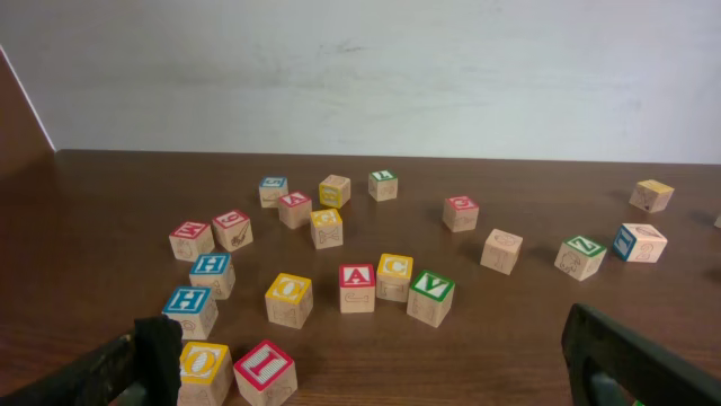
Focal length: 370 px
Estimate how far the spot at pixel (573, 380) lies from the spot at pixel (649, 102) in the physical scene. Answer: 0.65 m
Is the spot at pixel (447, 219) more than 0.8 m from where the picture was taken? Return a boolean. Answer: false
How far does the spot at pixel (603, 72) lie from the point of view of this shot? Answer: 0.55 m
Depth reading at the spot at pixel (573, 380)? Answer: 0.09 m
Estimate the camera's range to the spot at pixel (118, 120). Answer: 0.61 m
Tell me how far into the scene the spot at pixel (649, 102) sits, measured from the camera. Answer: 0.56 m
